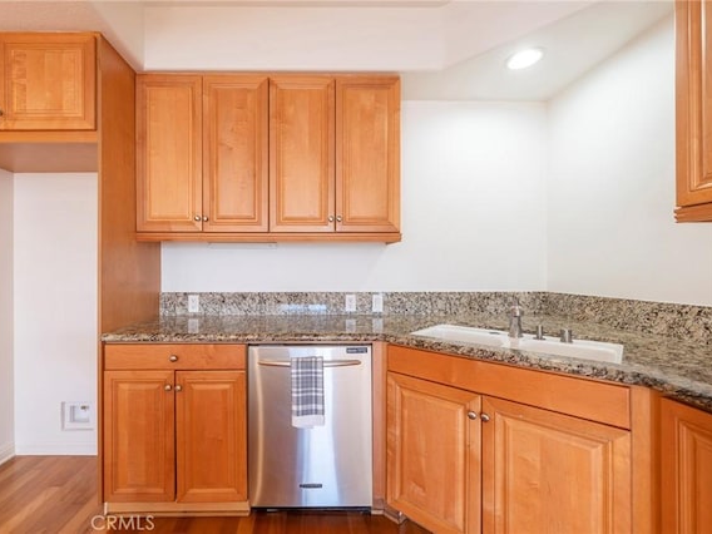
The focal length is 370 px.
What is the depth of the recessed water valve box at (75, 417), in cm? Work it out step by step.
Edge pixels: (61, 416), (94, 416)
Physical size ~ 20.9 cm
Apparent size = 94 - 61 = 33 px
Distance = focal length * physical size / apparent size = 370 * 20.9 / 33 = 234.3 cm
